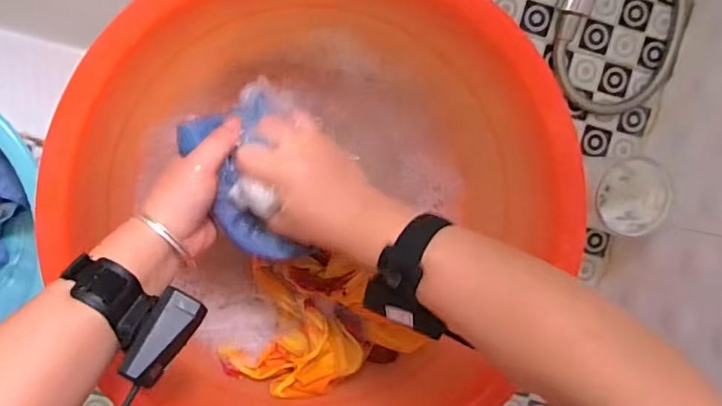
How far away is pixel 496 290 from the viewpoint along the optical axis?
330mm

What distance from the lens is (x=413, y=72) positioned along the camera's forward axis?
54.2 cm

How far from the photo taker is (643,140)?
2.048 feet

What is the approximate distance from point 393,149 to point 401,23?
0.132 meters

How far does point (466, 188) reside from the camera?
1.878 feet

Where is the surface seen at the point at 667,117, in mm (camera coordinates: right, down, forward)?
(323, -92, 604)

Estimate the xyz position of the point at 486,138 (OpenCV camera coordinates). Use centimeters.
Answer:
(12.3, -6.5, 54.4)

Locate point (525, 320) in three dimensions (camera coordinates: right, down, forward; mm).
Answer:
(94, 69, 316)

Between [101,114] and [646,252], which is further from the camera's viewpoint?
[646,252]

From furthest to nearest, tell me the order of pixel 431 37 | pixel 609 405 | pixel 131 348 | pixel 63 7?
pixel 63 7
pixel 431 37
pixel 131 348
pixel 609 405

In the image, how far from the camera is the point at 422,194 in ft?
1.903

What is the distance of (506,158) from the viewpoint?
1.765ft

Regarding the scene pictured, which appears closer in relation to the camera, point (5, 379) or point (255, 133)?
point (5, 379)

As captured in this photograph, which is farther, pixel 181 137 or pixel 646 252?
pixel 646 252

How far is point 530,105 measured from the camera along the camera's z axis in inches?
19.34

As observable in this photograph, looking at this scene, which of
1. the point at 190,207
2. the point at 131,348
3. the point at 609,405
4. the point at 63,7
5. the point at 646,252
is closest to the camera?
the point at 609,405

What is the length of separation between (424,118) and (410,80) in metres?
0.043

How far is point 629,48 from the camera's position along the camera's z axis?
0.616m

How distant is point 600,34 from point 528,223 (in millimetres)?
247

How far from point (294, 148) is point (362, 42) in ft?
0.614

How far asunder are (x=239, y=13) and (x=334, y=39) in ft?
0.357

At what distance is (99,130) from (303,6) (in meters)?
0.221

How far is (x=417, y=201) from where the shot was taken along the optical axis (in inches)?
22.93
